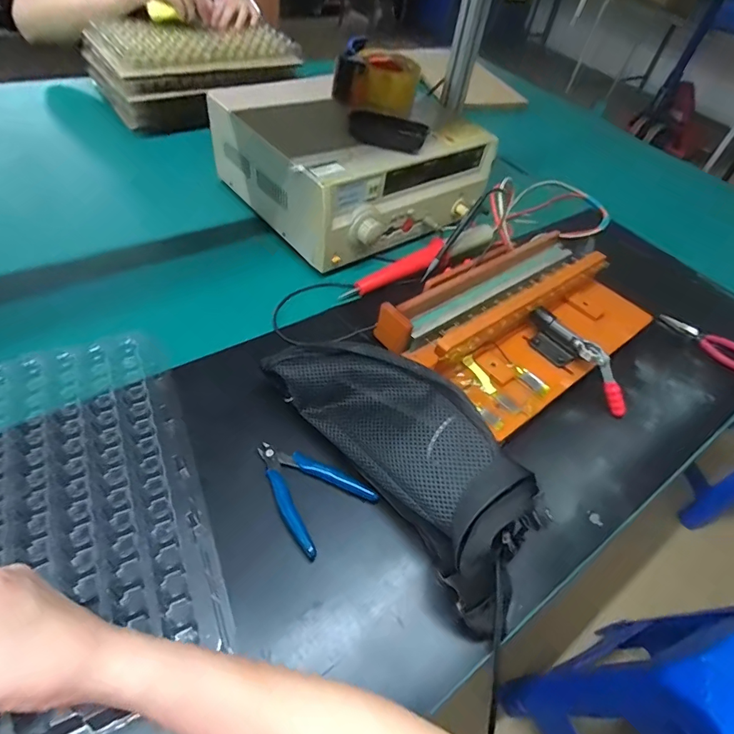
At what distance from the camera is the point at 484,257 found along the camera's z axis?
23.66 inches

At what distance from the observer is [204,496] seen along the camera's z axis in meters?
0.431

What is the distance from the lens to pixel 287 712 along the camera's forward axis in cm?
26.5

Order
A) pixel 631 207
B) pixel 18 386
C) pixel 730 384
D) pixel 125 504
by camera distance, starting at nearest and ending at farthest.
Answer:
pixel 125 504 → pixel 18 386 → pixel 730 384 → pixel 631 207

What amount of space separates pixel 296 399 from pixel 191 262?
1.219 ft

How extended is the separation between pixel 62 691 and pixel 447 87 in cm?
83.6

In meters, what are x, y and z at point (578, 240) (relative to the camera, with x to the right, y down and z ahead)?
(0.366, -0.219, 0.775)

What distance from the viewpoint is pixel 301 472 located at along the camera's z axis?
1.436 ft

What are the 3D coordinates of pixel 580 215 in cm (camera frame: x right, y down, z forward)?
(39.4, -28.0, 82.6)

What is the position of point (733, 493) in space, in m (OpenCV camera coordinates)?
(0.957, 0.331, 1.171)

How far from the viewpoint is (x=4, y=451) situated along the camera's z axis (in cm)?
41.7

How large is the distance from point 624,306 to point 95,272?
2.374ft

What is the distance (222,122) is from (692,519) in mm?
1457

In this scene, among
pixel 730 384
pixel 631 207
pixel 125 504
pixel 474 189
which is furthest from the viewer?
pixel 631 207

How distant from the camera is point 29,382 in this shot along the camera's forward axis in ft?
1.547

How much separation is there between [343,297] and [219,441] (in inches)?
9.89

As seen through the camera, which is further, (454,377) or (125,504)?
(454,377)

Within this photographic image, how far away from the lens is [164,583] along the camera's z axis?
357 millimetres

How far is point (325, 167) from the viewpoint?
552 millimetres

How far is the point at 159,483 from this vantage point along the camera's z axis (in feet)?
1.346

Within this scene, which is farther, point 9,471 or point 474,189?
point 474,189

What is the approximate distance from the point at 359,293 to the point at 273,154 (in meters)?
0.301

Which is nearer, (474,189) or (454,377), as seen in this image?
(454,377)
